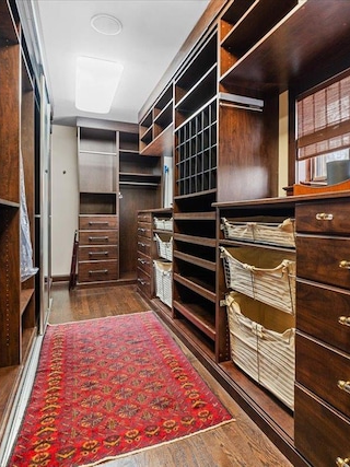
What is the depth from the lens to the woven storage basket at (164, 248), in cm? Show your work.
Edges: (167, 236), (167, 261)
Actual size across the line of sight ≈ 24.7 cm
Apparent size = 261 - 236 = 25 px
Focal length ≈ 320 px
Distance = focal length * actual size / apparent size = 320 * 24.7 / 25 = 316.2 cm
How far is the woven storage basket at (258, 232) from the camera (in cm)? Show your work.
Edges: (223, 232), (294, 233)
Actual size across the line of sight ≈ 34.0 cm
Apparent size = sqrt((294 - 223)^2 + (233 - 232)^2) = 71 px
Distance = focal length * actual size / apparent size = 320 * 34.0 / 71 = 153.2 cm
